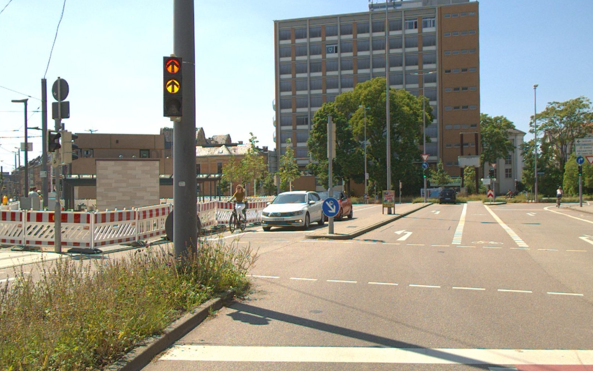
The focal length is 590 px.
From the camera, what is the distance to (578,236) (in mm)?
19913

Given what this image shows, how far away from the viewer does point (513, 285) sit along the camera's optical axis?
32.4ft

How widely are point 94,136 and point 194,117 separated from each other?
5660 centimetres

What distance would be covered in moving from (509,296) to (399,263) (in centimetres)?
404

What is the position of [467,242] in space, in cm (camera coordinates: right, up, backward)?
(497, -160, -1729)

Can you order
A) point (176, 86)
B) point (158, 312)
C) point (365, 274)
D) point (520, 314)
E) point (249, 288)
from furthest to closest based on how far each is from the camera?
1. point (365, 274)
2. point (249, 288)
3. point (176, 86)
4. point (520, 314)
5. point (158, 312)

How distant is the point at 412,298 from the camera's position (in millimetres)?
8574

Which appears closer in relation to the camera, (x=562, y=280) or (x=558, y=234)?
(x=562, y=280)

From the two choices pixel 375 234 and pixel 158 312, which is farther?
pixel 375 234

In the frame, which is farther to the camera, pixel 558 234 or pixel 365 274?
pixel 558 234

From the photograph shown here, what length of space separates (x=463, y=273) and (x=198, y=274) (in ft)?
17.6

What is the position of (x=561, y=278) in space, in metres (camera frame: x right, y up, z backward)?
(4.72, -1.57, -10.57)

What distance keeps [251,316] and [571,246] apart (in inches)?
490

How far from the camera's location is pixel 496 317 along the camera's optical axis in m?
7.35

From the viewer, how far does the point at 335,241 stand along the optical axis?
17734mm

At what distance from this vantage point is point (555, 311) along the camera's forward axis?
7.69m

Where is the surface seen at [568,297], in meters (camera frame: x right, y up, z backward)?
(4.00, -1.57, -8.72)

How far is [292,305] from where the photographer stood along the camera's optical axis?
798 centimetres

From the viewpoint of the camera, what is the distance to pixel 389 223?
87.1 ft

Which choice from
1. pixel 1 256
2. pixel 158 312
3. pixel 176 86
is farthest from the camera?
pixel 1 256

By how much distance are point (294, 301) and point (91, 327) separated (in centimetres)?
377

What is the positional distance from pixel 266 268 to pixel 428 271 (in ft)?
10.3

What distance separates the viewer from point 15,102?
20.9 m
